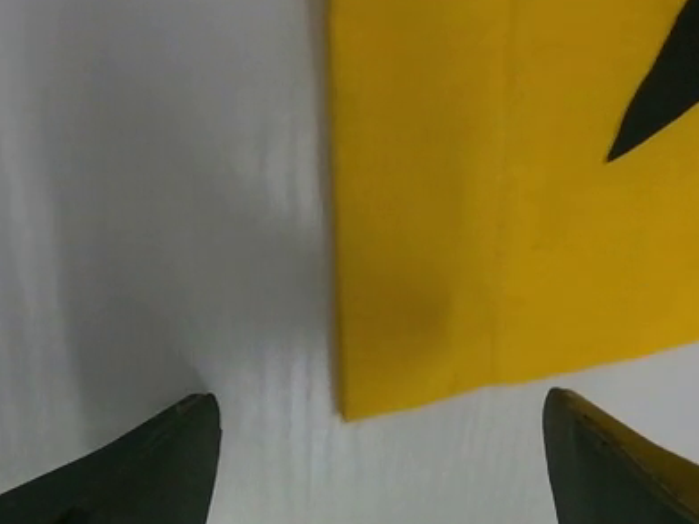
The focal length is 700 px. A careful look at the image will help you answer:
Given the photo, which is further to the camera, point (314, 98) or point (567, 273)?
point (567, 273)

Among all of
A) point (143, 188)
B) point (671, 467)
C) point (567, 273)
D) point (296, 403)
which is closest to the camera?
point (671, 467)

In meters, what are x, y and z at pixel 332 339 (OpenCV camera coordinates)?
(-0.004, 0.017, 0.154)

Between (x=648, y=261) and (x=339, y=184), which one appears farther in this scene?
(x=648, y=261)

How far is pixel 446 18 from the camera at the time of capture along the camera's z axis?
0.472ft

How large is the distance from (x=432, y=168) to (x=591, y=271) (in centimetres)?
5.7

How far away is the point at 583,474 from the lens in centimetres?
11.4

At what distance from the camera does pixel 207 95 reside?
12.9cm

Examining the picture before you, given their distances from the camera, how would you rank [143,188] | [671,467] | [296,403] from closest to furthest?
1. [671,467]
2. [143,188]
3. [296,403]

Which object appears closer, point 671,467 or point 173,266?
point 671,467

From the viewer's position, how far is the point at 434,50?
0.145 m

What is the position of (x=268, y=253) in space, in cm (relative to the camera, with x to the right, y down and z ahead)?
(-1.6, -0.1, 14.2)

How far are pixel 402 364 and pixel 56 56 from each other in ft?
0.311

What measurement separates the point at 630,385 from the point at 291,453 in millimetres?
104

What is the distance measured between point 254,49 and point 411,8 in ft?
0.108

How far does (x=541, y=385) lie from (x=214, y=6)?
0.403 ft

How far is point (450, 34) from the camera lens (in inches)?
5.72

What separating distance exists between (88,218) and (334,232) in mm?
48

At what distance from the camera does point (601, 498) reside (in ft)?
0.344

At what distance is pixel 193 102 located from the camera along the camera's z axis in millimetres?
129

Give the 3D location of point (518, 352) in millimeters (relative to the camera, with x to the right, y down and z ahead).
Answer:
(43, 23, 176)

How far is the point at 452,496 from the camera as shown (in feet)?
0.595

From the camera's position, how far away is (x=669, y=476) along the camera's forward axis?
92mm
